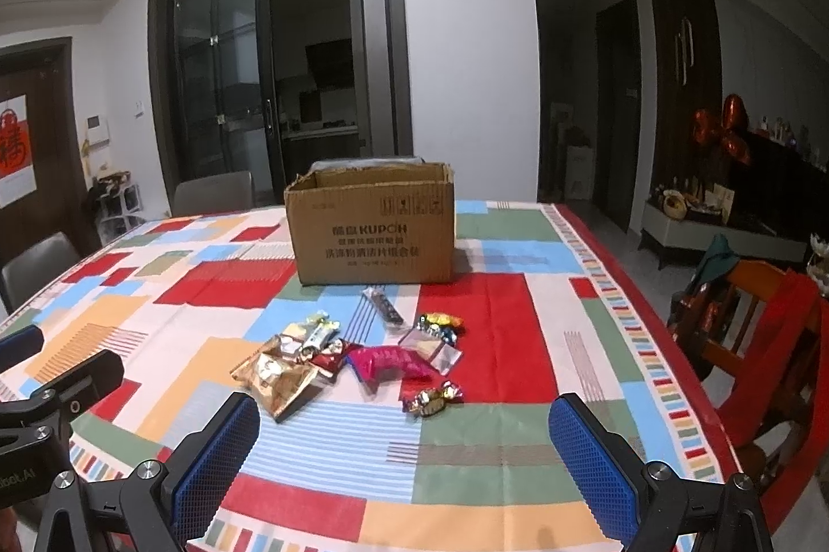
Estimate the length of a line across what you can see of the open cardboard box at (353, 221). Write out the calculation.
True span ≈ 23.4 cm
Endpoints: (287, 224), (454, 219)
Span in the image = √((454 − 287)² + (224 − 219)²) = 167 px
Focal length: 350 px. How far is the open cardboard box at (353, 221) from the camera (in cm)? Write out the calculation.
Distance = focal length × true span ÷ span in the image = 350 × 23.4 ÷ 167 = 49.0 cm
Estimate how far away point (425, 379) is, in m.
0.348
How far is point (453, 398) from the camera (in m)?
0.314
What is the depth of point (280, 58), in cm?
318.7
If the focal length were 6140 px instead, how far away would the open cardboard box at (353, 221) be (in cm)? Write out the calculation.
Distance = focal length × true span ÷ span in the image = 6140 × 23.4 ÷ 167 = 860.3 cm
